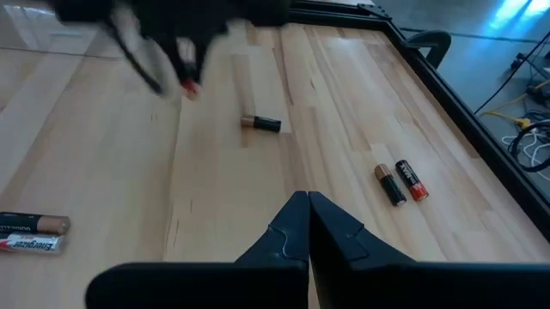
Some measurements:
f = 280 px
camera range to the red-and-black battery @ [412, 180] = 12.0 in
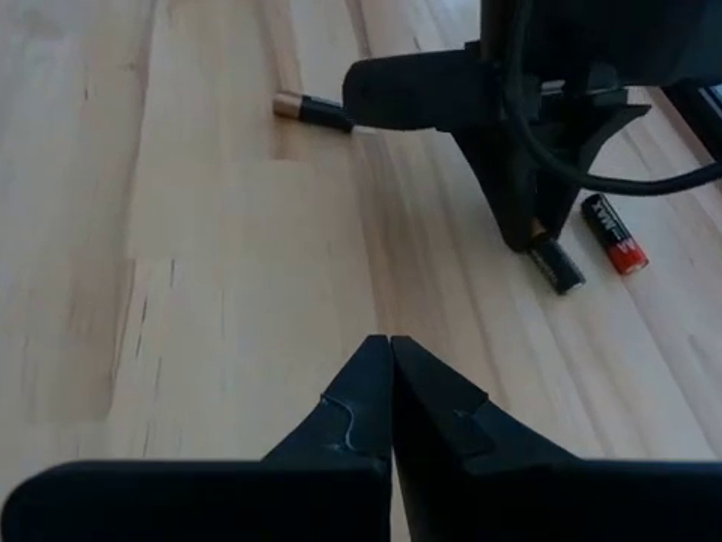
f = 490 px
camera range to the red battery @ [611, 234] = 10.9 in
